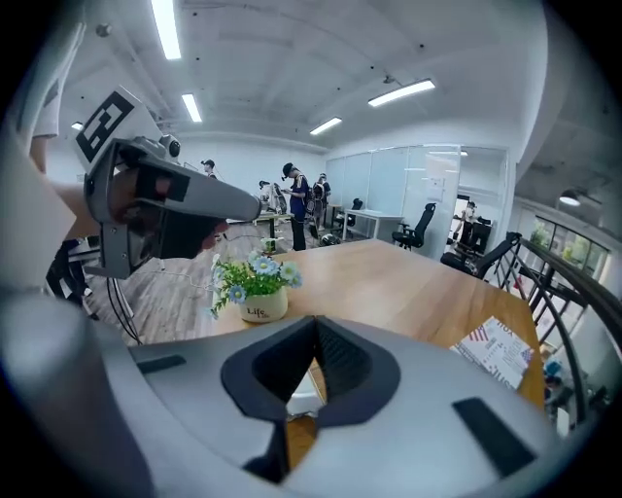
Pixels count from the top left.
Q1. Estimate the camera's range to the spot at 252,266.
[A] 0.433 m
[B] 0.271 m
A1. B

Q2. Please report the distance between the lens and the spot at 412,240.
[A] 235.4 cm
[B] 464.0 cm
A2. A

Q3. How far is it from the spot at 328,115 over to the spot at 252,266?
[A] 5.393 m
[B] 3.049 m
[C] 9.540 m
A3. A

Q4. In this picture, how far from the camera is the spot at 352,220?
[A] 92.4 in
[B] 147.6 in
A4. B

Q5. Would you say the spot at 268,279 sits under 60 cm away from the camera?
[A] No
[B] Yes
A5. B

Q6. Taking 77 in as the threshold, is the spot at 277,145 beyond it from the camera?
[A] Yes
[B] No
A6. A

